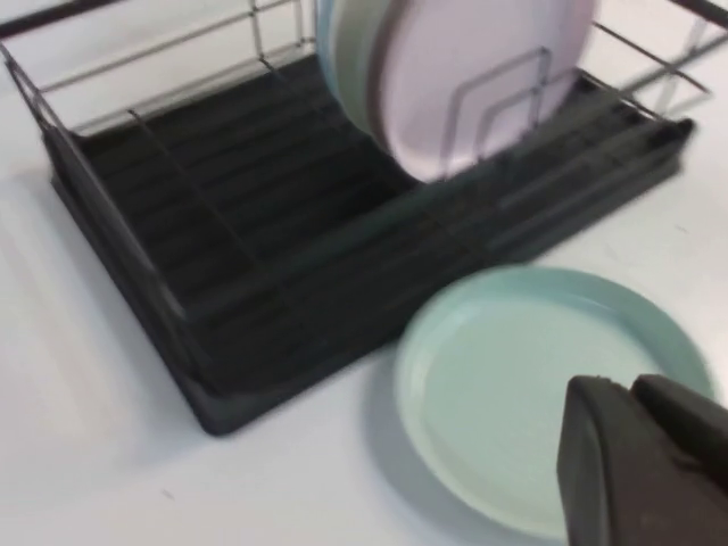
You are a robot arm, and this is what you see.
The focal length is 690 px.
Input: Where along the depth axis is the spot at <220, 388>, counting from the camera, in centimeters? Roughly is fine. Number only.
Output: 43
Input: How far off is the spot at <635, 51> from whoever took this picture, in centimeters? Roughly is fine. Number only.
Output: 63
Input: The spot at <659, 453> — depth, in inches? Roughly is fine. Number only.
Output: 3
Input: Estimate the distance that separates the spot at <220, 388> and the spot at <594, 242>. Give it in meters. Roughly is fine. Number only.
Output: 0.28
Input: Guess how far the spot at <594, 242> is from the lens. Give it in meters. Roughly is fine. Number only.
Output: 0.50
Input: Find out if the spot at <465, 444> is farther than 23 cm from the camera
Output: Yes
